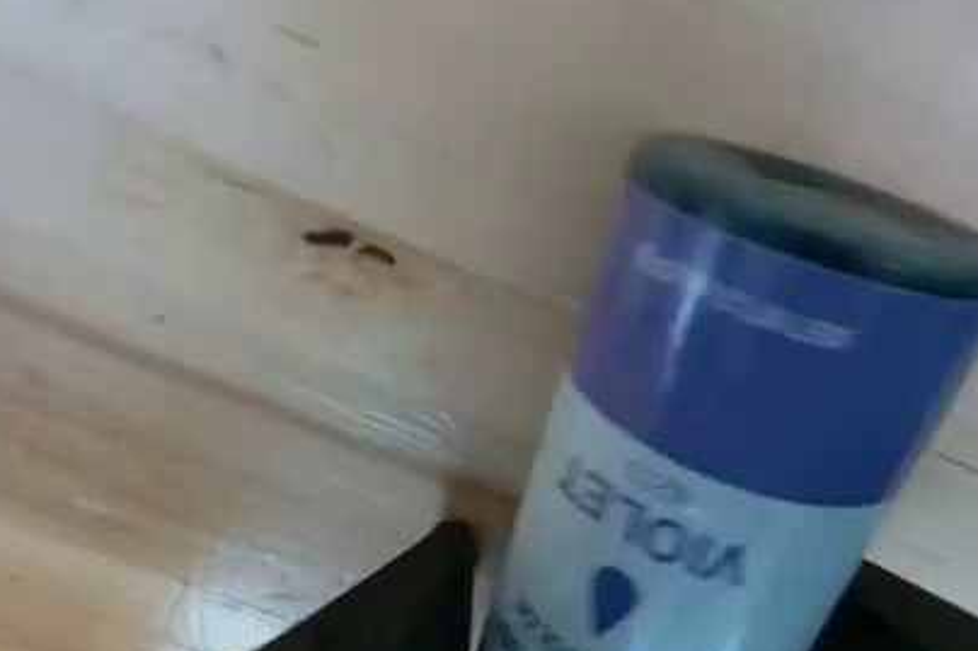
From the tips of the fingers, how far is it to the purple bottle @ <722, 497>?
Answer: 1.7 in
